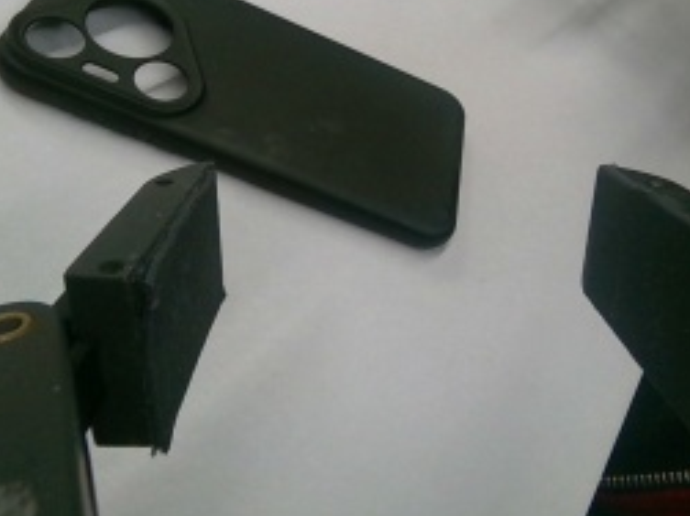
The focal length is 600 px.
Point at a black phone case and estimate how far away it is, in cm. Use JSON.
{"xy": [309, 119], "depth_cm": 21.6}
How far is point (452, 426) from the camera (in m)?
0.186
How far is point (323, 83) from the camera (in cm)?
22.8
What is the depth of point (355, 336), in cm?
19.0
